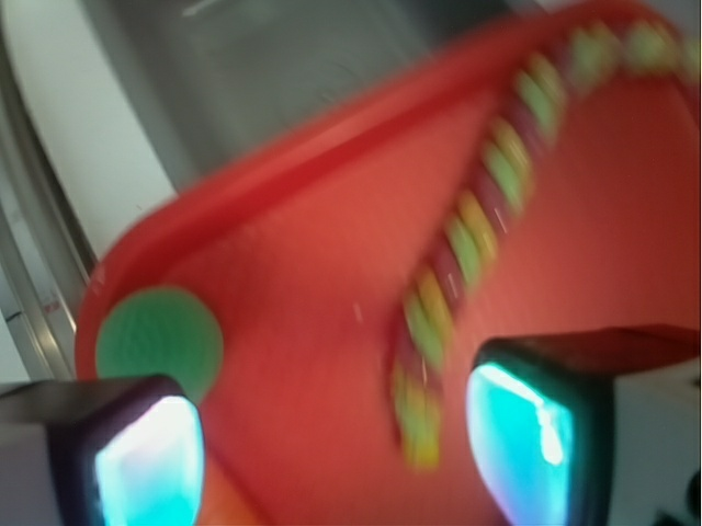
The spot at (340, 161) — depth? Tell me briefly.
Its depth is about 5.3 inches.
I'm checking: the spot at (568, 48) further than 10 inches from the camera? Answer yes or no.
no
What's the depth of the spot at (494, 327) in this frame? Tell me briefly.
I'd say 5.2 inches.
Give me the range from the camera to the spot at (272, 215). Tell me briefly.
I'd say 5.3 inches.
The spot at (297, 216) from the spot at (568, 48), distance? Tell me briefly.
About 4.8 inches, straight-line.
What depth does the camera see the spot at (297, 216) at? Tell me briefly.
Close to 5.3 inches.
